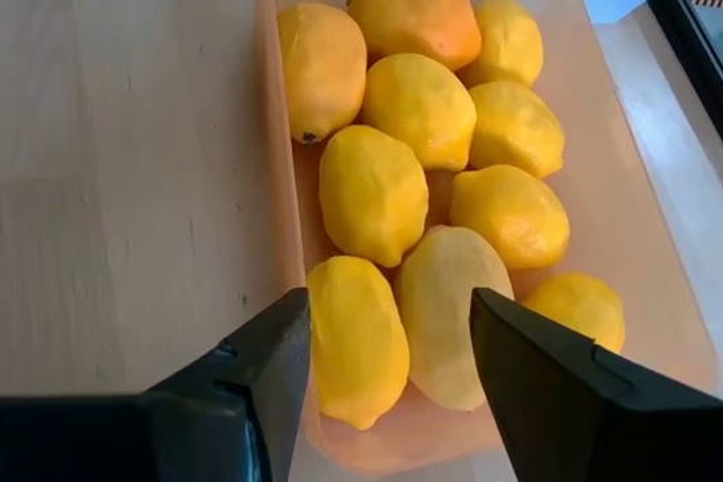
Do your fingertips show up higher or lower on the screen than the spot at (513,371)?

In the shot, the fingertips appear higher than the spot at (513,371).

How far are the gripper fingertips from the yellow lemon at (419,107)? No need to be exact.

I'd put it at 0.14 meters.

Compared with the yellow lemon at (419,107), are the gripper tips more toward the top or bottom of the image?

The gripper tips are closer to the bottom edge than the yellow lemon at (419,107).

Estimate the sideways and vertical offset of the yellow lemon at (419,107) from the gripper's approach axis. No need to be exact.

Move the gripper 0.02 meters right and 0.04 meters up.

